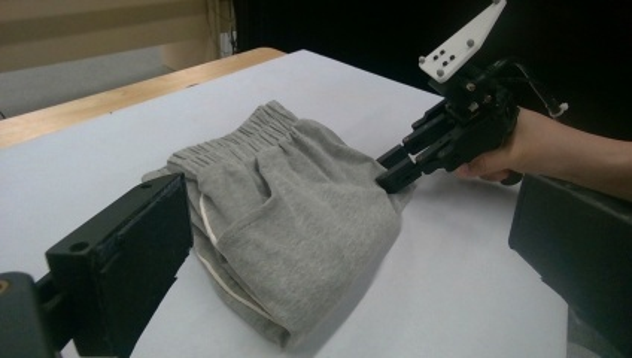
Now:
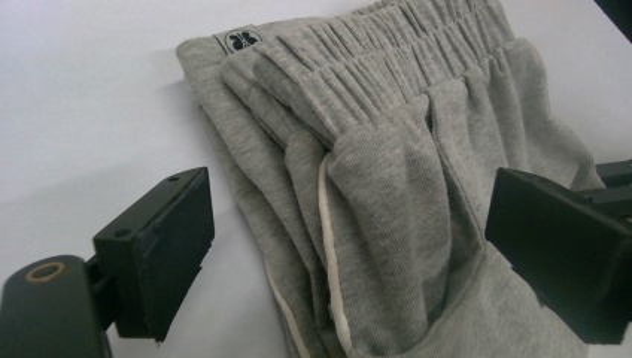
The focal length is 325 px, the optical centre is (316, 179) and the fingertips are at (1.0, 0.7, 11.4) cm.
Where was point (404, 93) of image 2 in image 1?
[240, 157]
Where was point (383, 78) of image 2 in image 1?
[226, 155]
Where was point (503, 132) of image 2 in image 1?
[313, 160]
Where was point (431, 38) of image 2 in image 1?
[256, 135]
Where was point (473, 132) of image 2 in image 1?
[292, 164]
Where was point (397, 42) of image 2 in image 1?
[238, 142]
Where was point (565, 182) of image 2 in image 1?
[364, 172]
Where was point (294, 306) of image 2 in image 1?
[208, 259]
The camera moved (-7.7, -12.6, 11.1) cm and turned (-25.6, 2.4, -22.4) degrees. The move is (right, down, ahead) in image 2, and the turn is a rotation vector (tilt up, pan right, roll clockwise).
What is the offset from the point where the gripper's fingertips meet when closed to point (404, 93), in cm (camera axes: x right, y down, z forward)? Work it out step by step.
Match in image 1: (240, 157)
Lens distortion: small
Corrected for the turn = (240, 157) rotated by (25.6, -2.4, 22.4) degrees = (260, -40)
Shift in x = 260 - 404 = -144 px
Pixels from centre = 260 - 316 = -56 px
Depth = (focal length * move right - pixels from centre * move ahead) / shift = (325 * (-7.7) - (-56) * 11.1) / (-144) = (-2502.5 - (-621.6)) / (-144) = -1880.9 / (-144) = 13.1 cm
Right of the camera = (x - centre x) * depth / focal length = (404 - 316) * 13.1 / 325 = 3.5 cm
Down from the camera = (y - centre y) * depth / focal length = (93 - 179) * 13.1 / 325 = -3.5 cm
From the fingertips = (right, down, depth) - fingertips = (3.5, -3.5, 13.1) - (1.0, 0.7, 11.4) = (2.5, -4.2, 1.7) cm
Is that point where the fingertips would close? no
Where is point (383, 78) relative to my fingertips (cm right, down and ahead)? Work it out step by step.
Match in image 1: (226, 155)
Lens distortion: small
Corrected for the turn = (226, 155) rotated by (25.6, -2.4, 22.4) degrees = (245, -50)
Shift in x = 245 - 383 = -138 px
Pixels from centre = 245 - 316 = -71 px
Depth = (focal length * move right - pixels from centre * move ahead) / shift = (325 * (-7.7) - (-71) * 11.1) / (-138) = (-2502.5 - (-788.1)) / (-138) = -1714.4 / (-138) = 12.4 cm
Right of the camera = (x - centre x) * depth / focal length = (383 - 316) * 12.4 / 325 = 2.6 cm
Down from the camera = (y - centre y) * depth / focal length = (78 - 179) * 12.4 / 325 = -3.9 cm
From the fingertips = (right, down, depth) - fingertips = (2.6, -3.9, 12.4) - (1.0, 0.7, 11.4) = (1.6, -4.6, 1.0) cm
Is that point where the fingertips would close? no
